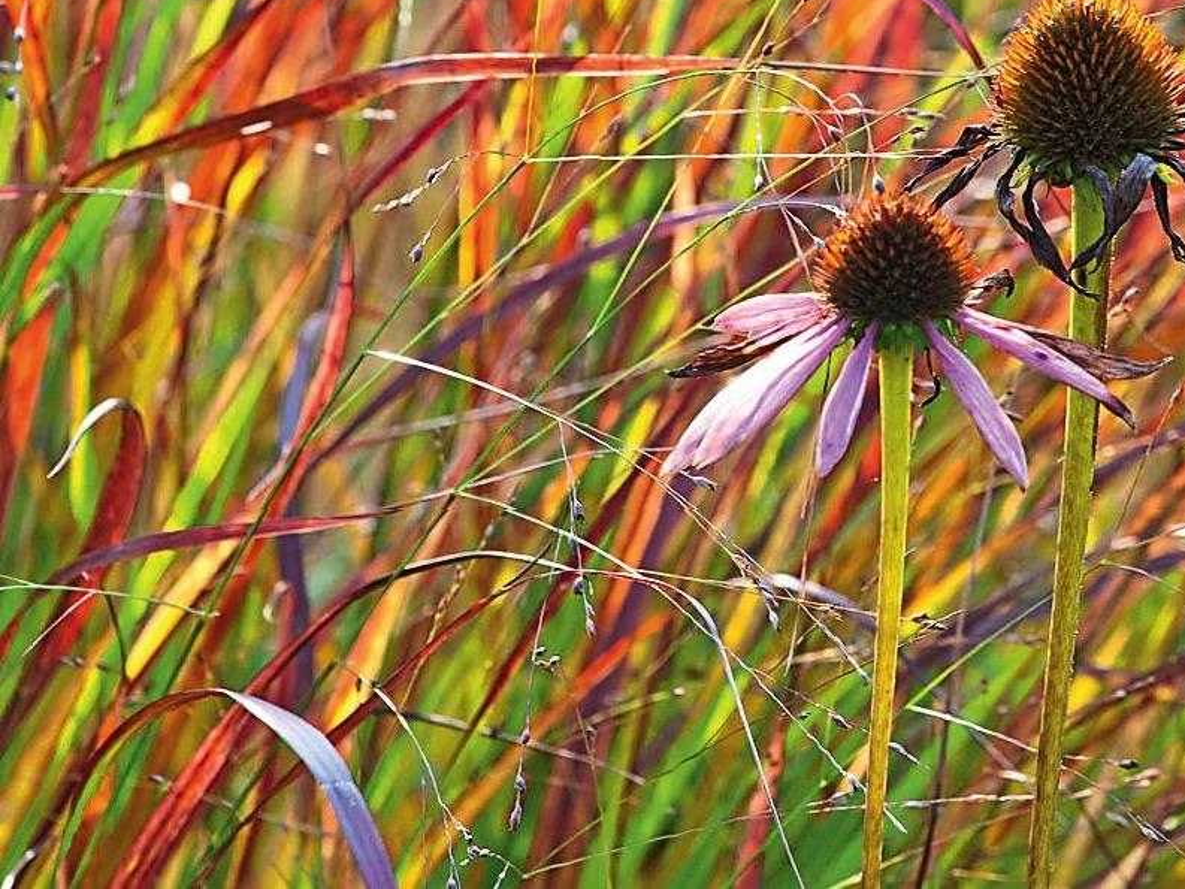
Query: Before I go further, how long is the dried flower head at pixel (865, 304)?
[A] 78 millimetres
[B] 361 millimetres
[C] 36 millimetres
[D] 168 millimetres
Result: A
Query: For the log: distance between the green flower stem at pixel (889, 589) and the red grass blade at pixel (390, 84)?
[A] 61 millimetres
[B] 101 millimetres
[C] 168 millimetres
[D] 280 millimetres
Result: C
